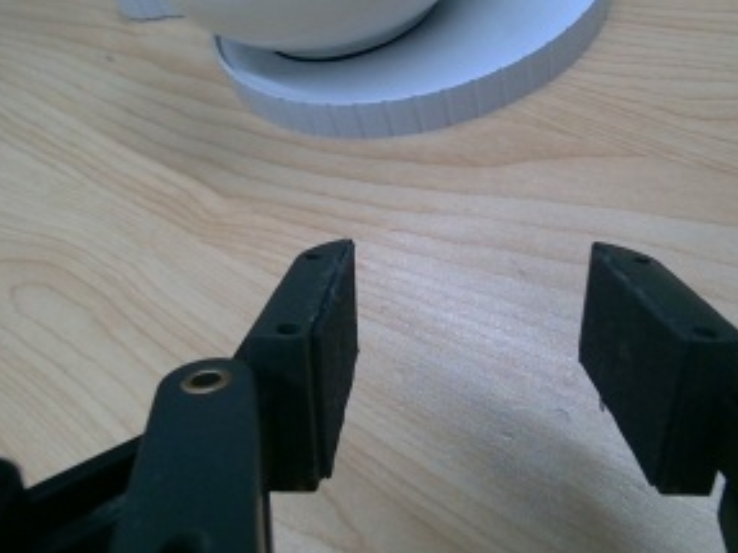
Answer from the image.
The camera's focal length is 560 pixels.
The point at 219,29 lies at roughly 0.19 m from the camera.
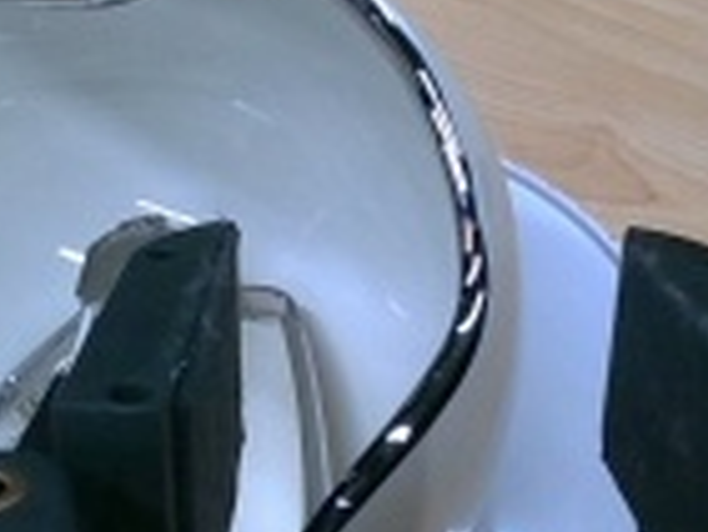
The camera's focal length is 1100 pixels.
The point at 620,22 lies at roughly 0.31 m from the camera.
